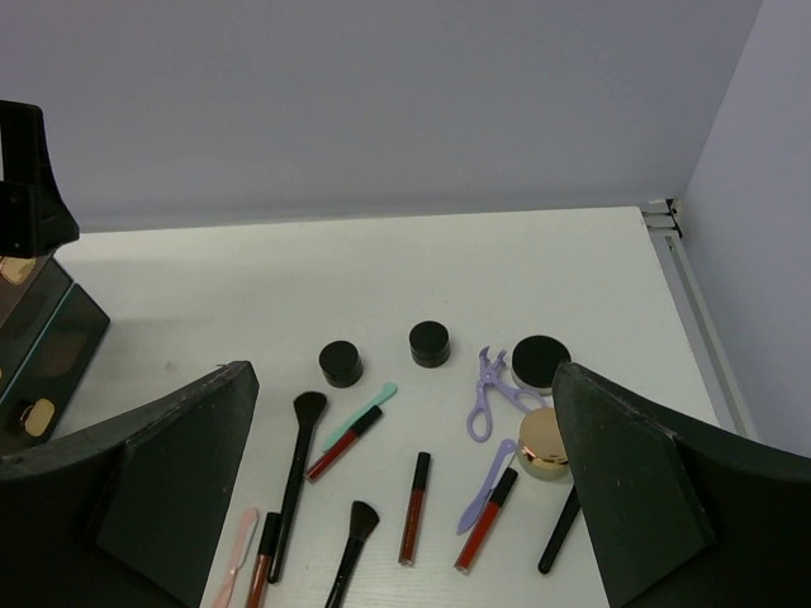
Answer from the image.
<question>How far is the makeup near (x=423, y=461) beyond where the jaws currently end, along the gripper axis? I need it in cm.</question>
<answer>12 centimetres</answer>
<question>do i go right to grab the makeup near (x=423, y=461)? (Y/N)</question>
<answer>Y</answer>
